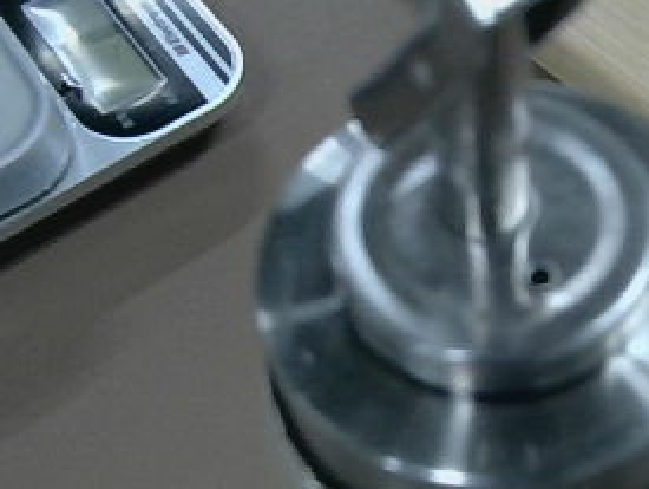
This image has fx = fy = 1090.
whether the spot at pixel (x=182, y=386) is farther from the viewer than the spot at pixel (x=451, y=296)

yes

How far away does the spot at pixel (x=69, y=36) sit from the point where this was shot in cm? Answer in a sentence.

Along the camera's viewing axis, the spot at pixel (x=69, y=36) is 35.0 cm out.

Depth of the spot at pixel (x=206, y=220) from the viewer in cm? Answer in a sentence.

The camera sees the spot at pixel (x=206, y=220) at a depth of 32.9 cm.

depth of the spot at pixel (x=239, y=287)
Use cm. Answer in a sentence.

The spot at pixel (x=239, y=287) has a depth from the camera of 31.5 cm.

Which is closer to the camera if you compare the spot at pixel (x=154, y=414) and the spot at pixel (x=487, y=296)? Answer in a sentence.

In the depth comparison of the spot at pixel (x=154, y=414) and the spot at pixel (x=487, y=296), the closer one is the spot at pixel (x=487, y=296).

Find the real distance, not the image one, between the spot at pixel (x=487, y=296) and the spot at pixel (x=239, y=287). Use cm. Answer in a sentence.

The segment joining the spot at pixel (x=487, y=296) and the spot at pixel (x=239, y=287) has a length of 21.7 cm.

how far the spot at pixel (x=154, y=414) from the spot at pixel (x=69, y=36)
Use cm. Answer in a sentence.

The Euclidean distance from the spot at pixel (x=154, y=414) to the spot at pixel (x=69, y=36) measures 12.3 cm.

